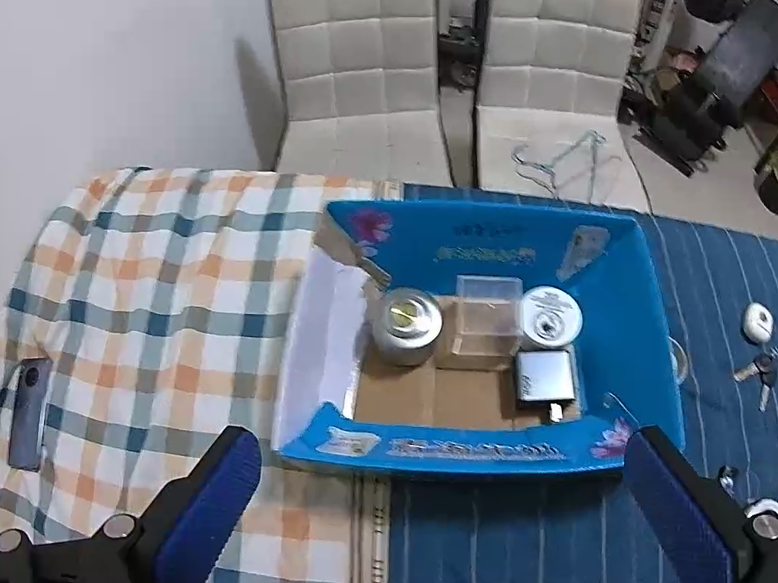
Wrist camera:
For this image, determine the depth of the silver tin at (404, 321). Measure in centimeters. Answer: 43 centimeters
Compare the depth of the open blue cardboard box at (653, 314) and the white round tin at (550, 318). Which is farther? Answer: the white round tin
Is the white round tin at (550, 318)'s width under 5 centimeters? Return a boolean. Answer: false
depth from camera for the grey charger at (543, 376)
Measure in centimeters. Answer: 44 centimeters
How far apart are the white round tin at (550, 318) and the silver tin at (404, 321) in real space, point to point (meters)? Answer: 0.15 meters
